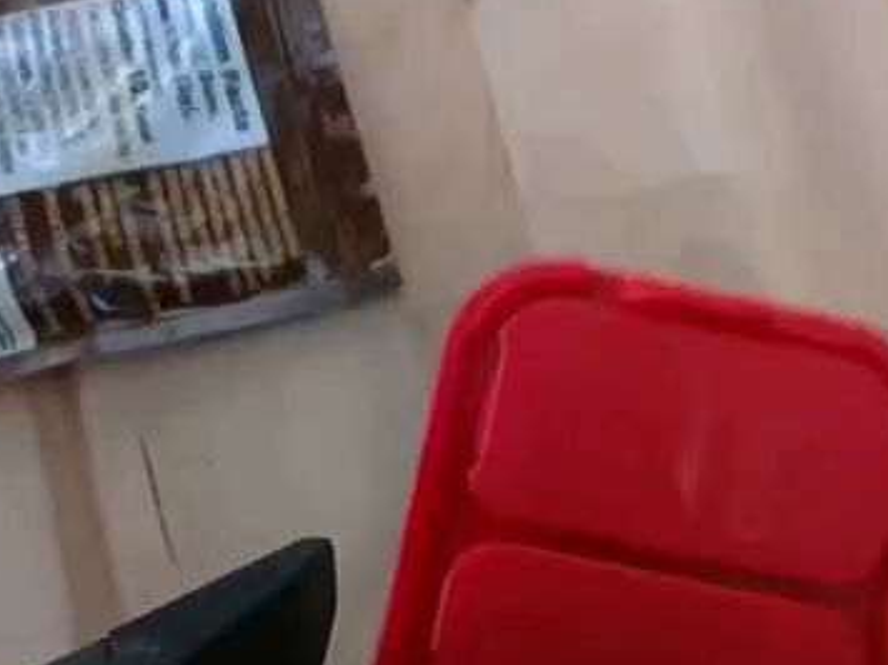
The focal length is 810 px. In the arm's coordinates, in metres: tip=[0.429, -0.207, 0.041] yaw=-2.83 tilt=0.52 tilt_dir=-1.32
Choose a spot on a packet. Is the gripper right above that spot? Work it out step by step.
Packet: at (46, 178)
Going straight down, the gripper lands at: (600, 567)
Error right in the picture ≈ -0.095 m
Error up in the picture ≈ 0.070 m
Picture right, in the arm's axes = (cos(yaw), sin(yaw)) = (cos(-2.83), sin(-2.83)) = (-0.952, -0.307)
Picture up, in the arm's axes = (-sin(yaw), cos(yaw)) = (0.307, -0.952)
Move = error right × picture right + error up × picture up = -0.095 × (-0.952, -0.307) + 0.070 × (0.307, -0.952) = (0.112, -0.037) m
New position = tip + move = (0.429, -0.207) + (0.112, -0.037) = (0.541, -0.244) m
Length of the move = √(0.112² + (-0.037)²) = 0.118 m
Lined up (within 0.02 m)? 0.118 ≥ 0.02, so no
